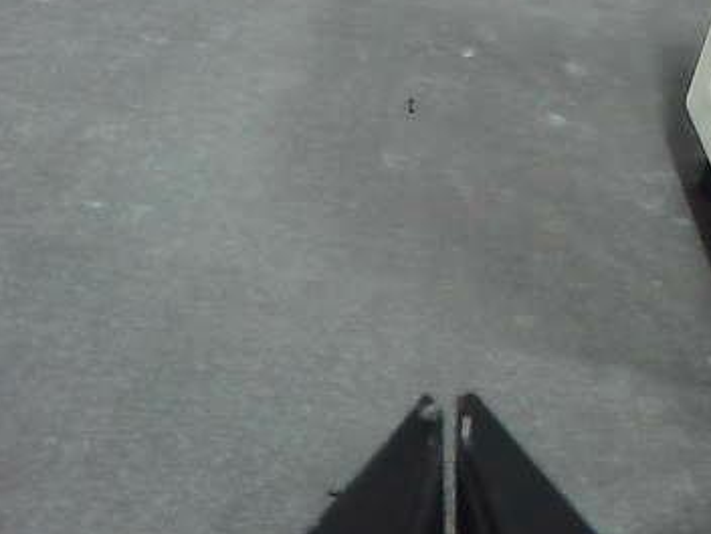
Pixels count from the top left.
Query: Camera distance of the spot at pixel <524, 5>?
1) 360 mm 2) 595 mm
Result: 2)
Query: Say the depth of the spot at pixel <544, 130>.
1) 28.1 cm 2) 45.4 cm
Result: 2)
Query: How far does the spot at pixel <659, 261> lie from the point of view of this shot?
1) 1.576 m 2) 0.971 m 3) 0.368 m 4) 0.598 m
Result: 3)
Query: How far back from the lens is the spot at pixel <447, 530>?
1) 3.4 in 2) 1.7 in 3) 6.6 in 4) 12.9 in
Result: 3)
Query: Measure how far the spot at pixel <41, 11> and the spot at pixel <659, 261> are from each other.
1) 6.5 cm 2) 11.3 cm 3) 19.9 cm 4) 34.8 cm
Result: 4)
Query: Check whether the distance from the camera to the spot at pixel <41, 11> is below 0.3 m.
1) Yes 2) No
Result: 2)
